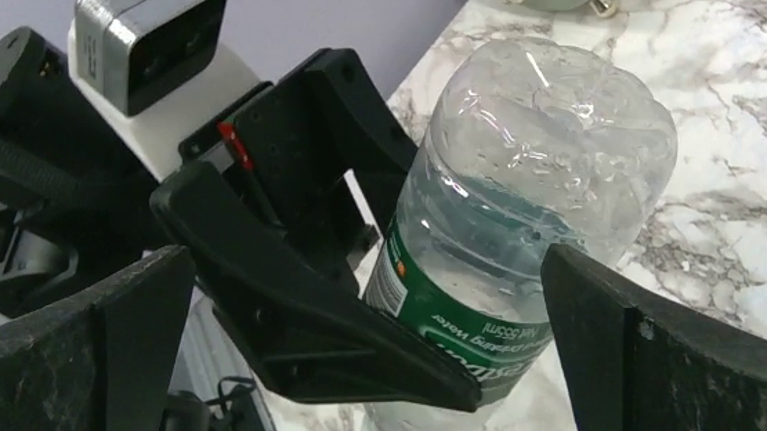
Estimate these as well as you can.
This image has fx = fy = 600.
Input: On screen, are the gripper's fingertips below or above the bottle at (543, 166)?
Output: below
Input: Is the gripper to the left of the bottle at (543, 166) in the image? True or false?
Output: true
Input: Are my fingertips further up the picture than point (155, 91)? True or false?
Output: false
